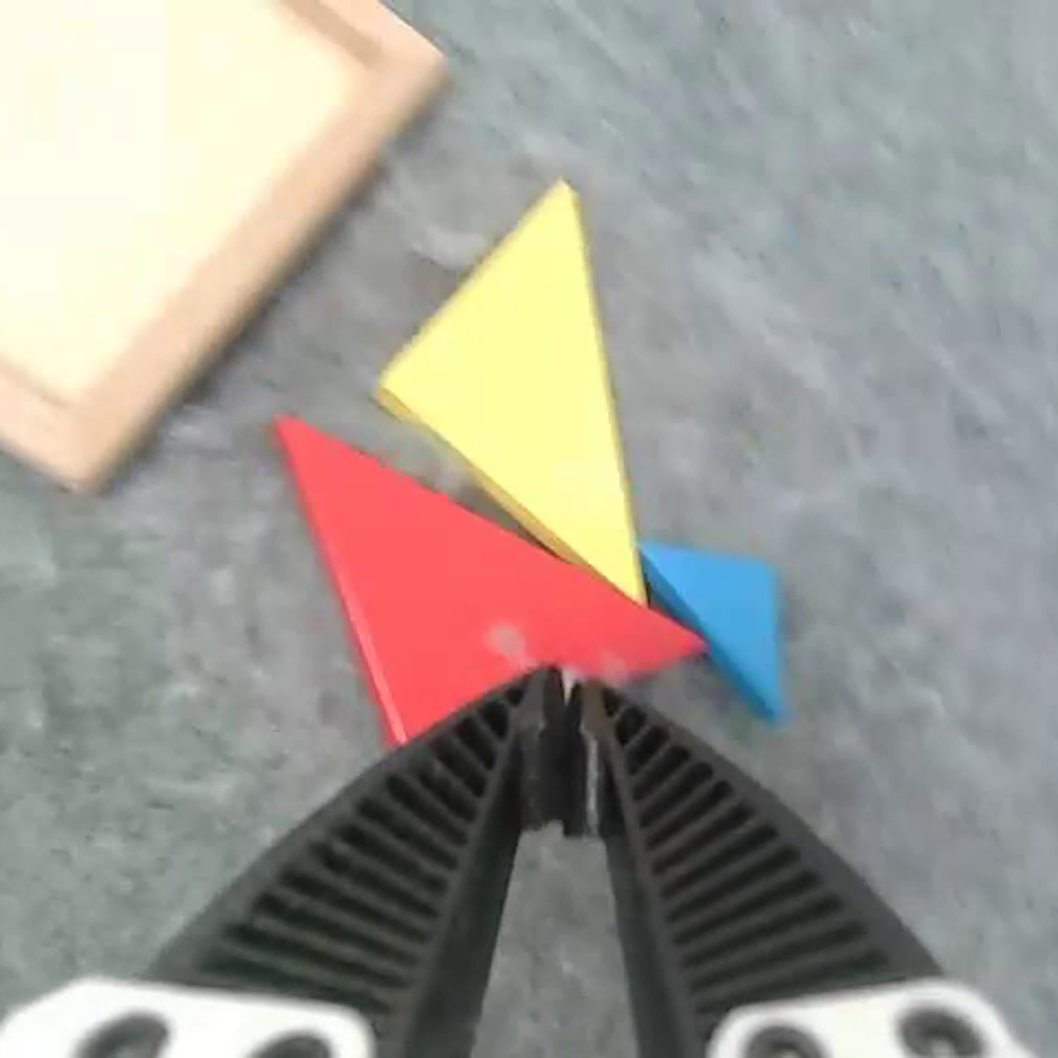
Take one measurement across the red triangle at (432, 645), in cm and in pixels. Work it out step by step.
Actual span ≈ 4.4 cm
Edges: (388, 730), (496, 525)
Span in pixels = sqrt((496 - 388)^2 + (730 - 525)^2) = 232 px
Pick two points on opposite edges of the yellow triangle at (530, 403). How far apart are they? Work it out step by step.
Actual span ≈ 4.2 cm
Edges: (420, 423), (609, 390)
Span in pixels = sqrt((609 - 420)^2 + (423 - 390)^2) = 192 px
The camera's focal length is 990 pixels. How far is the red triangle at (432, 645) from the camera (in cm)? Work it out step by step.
Depth = focal length * actual span / span in pixels = 990 * 4.4 / 232 = 18.8 cm
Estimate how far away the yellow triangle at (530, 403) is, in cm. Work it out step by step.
Depth = focal length * actual span / span in pixels = 990 * 4.2 / 192 = 21.7 cm
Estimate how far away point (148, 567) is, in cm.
17.6
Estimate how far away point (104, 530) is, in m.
0.174
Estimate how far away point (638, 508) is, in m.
0.220
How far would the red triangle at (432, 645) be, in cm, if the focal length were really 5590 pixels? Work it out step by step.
Depth = focal length * actual span / span in pixels = 5590 * 4.4 / 232 = 106.0 cm
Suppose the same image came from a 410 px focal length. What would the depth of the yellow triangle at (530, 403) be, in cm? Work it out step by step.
Depth = focal length * actual span / span in pixels = 410 * 4.2 / 192 = 9.0 cm
